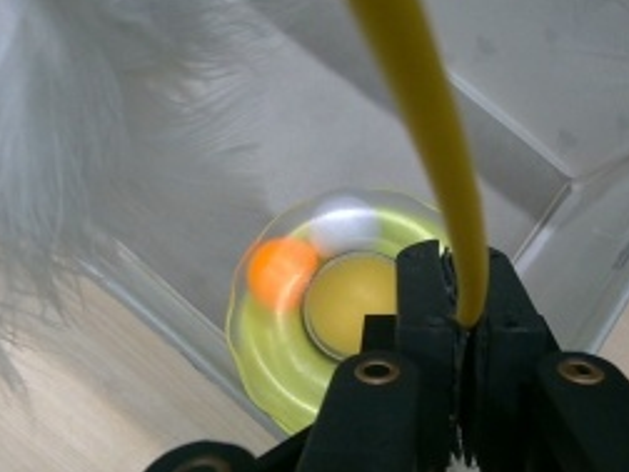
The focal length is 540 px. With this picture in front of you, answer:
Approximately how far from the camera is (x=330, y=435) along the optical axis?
0.06 meters

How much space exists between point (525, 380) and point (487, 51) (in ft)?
1.20

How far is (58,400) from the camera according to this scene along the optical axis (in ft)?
1.30

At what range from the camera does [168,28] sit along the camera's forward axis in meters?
0.46

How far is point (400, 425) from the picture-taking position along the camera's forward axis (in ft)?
0.20

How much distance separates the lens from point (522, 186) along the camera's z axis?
16.39 inches

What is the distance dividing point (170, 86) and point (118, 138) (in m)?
0.06

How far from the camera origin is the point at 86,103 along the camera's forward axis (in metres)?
0.44

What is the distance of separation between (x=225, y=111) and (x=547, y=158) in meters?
0.26

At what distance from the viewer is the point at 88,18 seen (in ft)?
1.49

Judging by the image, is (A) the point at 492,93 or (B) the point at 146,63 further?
(B) the point at 146,63

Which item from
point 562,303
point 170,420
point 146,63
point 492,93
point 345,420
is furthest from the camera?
point 146,63

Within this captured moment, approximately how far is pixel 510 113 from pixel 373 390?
0.40m

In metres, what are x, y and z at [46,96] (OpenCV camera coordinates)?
(-0.198, -0.105, 0.444)

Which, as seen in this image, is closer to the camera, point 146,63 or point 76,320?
point 76,320

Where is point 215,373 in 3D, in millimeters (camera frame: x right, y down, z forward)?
(-68, 97, 396)

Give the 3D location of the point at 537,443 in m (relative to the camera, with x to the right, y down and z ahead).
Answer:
(0.031, 0.029, 0.071)

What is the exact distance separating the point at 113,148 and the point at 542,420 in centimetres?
41.9

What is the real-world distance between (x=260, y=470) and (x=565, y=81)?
365 mm

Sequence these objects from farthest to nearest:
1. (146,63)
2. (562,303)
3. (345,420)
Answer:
(146,63) → (562,303) → (345,420)

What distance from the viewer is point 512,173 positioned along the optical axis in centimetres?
41.9

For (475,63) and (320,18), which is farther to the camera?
(320,18)

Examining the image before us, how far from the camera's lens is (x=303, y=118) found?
0.43 meters
